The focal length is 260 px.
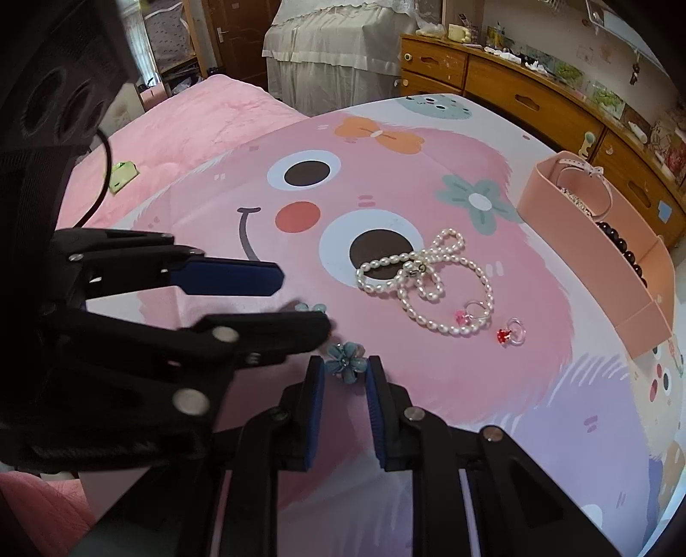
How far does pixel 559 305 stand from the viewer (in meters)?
0.139

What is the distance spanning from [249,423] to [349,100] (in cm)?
145.2

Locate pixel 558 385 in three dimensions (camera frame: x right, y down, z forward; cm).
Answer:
(13.2, 5.6, 11.4)

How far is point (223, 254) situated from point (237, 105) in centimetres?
85.8

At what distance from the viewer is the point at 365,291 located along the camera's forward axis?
0.154 meters

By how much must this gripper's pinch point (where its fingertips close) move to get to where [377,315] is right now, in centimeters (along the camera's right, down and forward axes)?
(1.8, -2.5, 1.7)

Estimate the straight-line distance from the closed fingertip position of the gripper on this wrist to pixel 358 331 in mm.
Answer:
22

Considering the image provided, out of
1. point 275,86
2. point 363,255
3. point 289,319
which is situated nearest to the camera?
point 289,319

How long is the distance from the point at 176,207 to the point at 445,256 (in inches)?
9.85

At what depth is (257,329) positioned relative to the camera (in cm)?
8.6

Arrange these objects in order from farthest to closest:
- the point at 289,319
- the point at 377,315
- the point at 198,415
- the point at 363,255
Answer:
1. the point at 363,255
2. the point at 377,315
3. the point at 289,319
4. the point at 198,415

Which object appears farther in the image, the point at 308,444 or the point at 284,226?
the point at 284,226

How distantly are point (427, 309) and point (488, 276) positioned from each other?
0.172 ft

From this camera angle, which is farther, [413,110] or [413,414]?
[413,110]

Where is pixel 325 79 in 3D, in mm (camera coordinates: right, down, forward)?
(-104, -1198, 1084)

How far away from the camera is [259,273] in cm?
12.8

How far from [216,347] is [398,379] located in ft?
0.302

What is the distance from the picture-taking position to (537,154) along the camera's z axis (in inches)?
9.33

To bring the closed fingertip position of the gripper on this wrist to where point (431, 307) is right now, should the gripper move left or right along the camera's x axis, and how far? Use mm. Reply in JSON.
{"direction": "right", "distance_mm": 49}

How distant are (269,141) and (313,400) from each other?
28.7 centimetres

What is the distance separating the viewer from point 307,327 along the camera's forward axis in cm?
10.1

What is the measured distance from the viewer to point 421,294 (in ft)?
0.486

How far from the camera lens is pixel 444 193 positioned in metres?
0.194

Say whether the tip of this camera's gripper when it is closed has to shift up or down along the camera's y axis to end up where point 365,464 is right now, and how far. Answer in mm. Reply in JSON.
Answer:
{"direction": "down", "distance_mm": 45}

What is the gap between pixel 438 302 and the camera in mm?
147

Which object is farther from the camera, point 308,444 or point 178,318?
point 178,318

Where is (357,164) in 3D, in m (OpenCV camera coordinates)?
(0.012, -0.119, 0.218)
